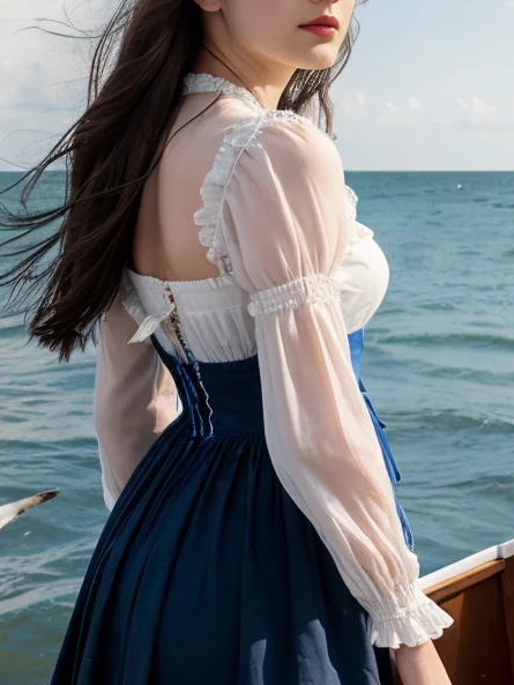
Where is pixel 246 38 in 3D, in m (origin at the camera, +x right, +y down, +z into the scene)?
(-0.01, -0.36, 1.37)

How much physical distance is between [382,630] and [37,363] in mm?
10595

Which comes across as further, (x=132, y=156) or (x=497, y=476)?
(x=497, y=476)

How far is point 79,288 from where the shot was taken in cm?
140

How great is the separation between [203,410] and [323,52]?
45 centimetres

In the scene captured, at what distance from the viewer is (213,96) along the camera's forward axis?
1350mm

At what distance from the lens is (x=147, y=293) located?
4.54 ft

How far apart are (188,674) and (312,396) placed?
31 centimetres

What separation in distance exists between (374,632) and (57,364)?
10141 millimetres

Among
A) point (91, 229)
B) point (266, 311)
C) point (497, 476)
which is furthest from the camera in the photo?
point (497, 476)

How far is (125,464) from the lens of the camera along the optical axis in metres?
1.60

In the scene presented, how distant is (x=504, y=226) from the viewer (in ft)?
107

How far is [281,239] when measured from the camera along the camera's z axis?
114 centimetres

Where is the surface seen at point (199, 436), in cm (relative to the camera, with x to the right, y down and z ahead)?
(-7, 11, 138)

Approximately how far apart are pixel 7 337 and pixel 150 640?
1242cm

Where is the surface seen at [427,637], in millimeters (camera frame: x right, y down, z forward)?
(167, 285, 1175)

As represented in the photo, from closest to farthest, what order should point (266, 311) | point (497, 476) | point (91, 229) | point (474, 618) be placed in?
point (266, 311), point (91, 229), point (474, 618), point (497, 476)

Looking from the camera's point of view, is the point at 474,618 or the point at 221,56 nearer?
the point at 221,56

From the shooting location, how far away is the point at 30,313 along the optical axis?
174 centimetres

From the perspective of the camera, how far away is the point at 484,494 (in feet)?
22.6

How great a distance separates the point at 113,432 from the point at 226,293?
41 cm

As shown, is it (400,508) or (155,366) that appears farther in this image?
(155,366)

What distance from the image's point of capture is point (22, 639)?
483 centimetres
